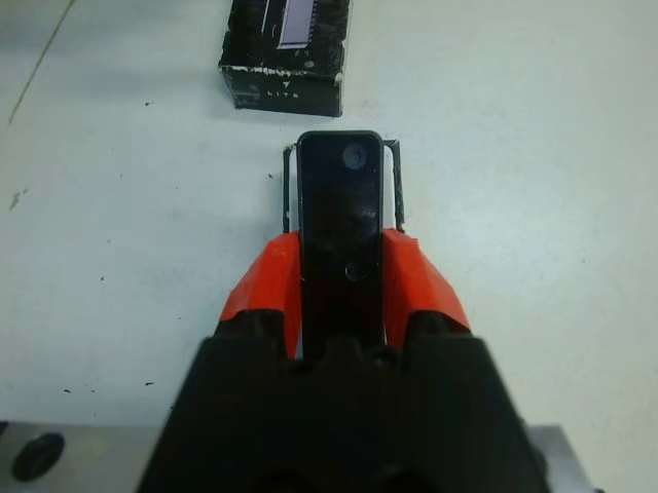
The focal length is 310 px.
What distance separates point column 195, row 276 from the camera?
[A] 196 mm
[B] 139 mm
B
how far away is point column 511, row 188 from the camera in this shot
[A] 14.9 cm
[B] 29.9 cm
A
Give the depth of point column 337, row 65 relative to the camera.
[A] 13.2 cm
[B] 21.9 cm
A
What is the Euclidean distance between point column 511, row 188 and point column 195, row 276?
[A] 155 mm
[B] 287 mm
A
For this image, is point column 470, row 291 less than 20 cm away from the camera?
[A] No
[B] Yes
B
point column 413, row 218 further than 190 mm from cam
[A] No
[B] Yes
A
